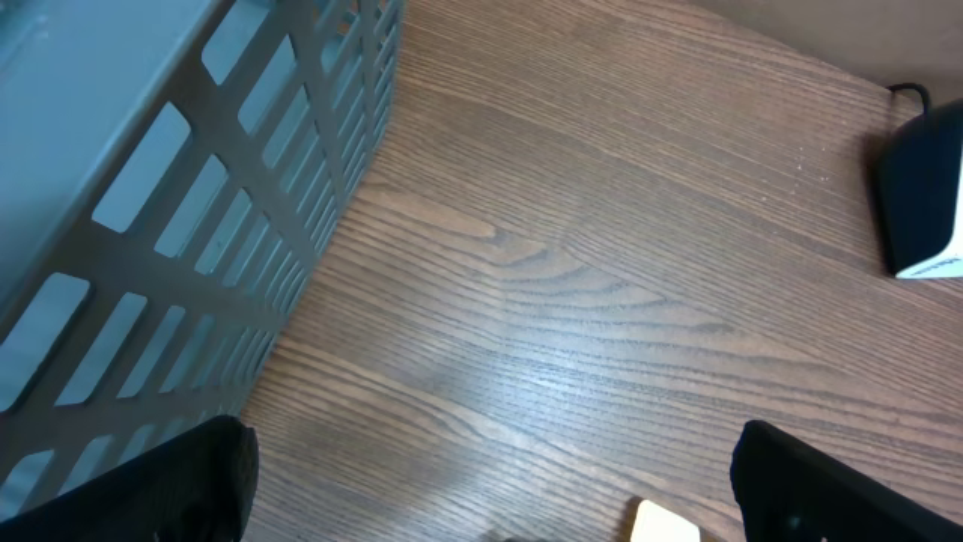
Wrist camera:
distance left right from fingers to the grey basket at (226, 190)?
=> 6.9 cm to the left, roughly.
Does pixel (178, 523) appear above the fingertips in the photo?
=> No.
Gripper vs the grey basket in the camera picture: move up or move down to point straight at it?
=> Shift up.
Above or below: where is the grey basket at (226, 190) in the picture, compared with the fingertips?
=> The grey basket at (226, 190) appears above the fingertips in the picture.
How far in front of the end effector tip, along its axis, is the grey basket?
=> Around 5.8 cm to go.
